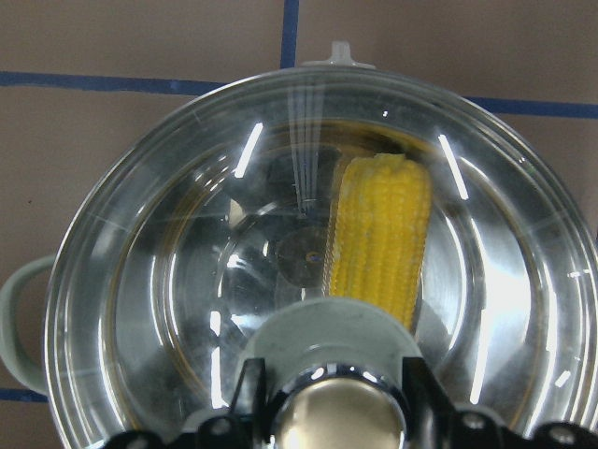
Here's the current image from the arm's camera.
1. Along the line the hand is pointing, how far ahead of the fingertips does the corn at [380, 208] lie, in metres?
Approx. 0.071 metres.
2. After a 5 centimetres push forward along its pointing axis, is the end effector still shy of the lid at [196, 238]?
Yes.
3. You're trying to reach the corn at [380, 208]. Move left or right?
Right.
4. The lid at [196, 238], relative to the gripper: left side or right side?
Left.
